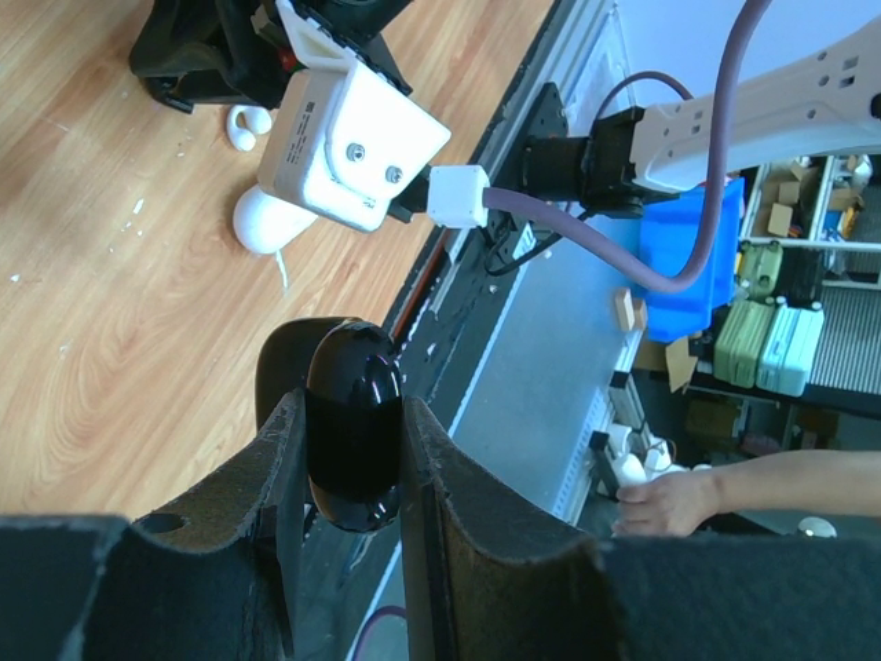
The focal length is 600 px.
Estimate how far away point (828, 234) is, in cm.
395.6
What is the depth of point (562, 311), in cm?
75.3
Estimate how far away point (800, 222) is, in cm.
401.8
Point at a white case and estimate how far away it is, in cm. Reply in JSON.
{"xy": [794, 336], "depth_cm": 364.2}
